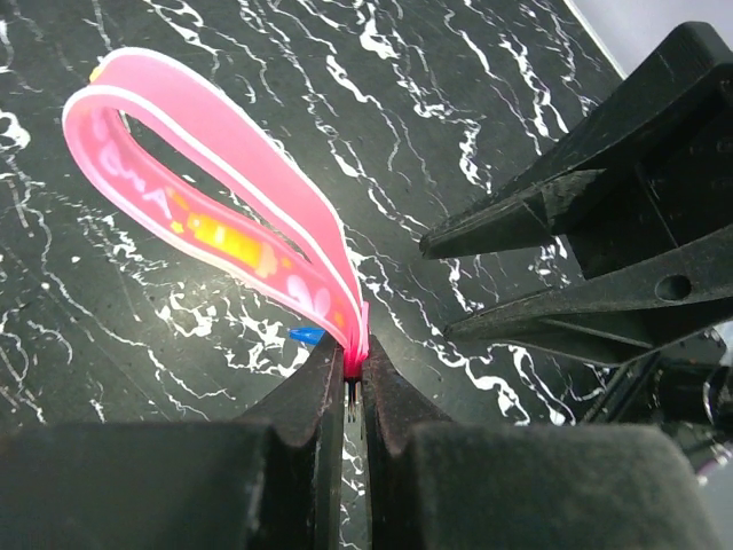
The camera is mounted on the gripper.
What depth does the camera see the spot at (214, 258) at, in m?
0.107 m
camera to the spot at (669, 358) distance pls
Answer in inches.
19.1 in
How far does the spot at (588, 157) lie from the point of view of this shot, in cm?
16.2 cm
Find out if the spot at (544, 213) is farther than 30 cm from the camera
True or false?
False
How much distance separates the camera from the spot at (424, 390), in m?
0.398 m
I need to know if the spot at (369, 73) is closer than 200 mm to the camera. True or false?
False
